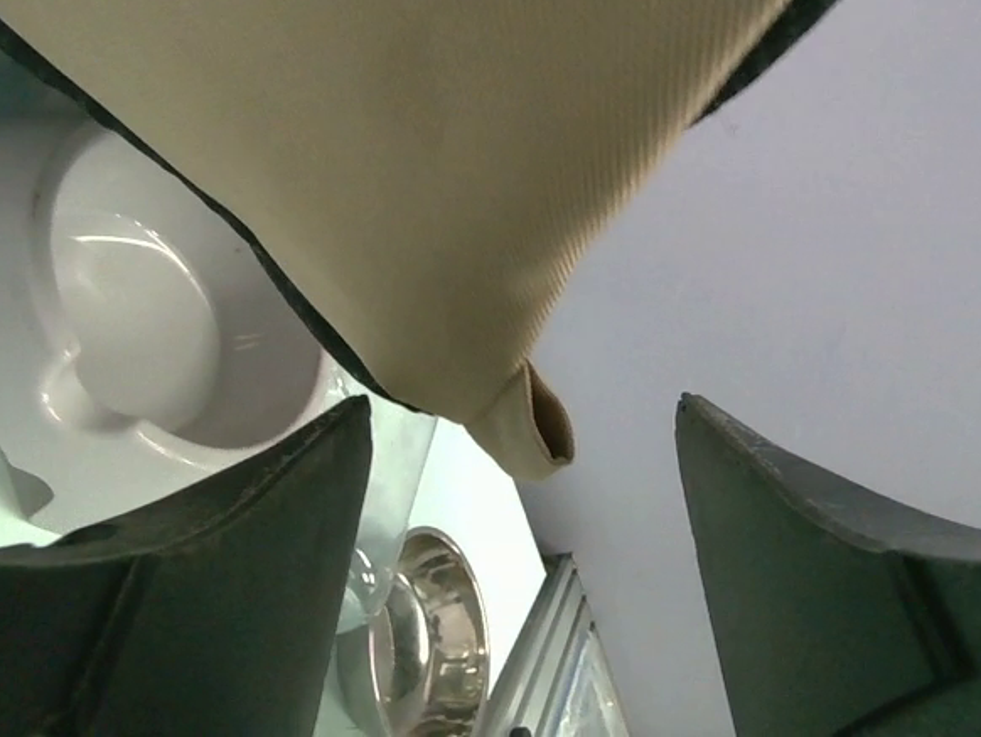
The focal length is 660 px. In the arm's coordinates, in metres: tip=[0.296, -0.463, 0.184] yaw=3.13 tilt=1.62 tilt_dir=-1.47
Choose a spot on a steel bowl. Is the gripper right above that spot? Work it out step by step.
Steel bowl: pixel (428, 638)
Going straight down, the gripper lands at: (12, 564)
Error right in the image ≈ 0.225 m
Error up in the image ≈ 0.060 m, after correcting for the viewing angle (in raw pixels, the point is below the landing spot)
Image right, in the arm's axes = (cos(yaw), sin(yaw)) = (cos(3.13), sin(3.13)) = (-1.000, 0.012)
Image up, in the arm's axes = (-sin(yaw), cos(yaw)) = (-0.012, -1.000)
Move = error right × image right + error up × image up = 0.225 × (-1.000, 0.012) + 0.060 × (-0.012, -1.000) = (-0.226, -0.057) m
Target = tip + move = (0.296, -0.463) + (-0.226, -0.057) = (0.070, -0.520) m
Length of the move = √((-0.226)² + (-0.057)²) = 0.233 m
Lined up (within 0.02 m)? 0.233 ≥ 0.02, so no
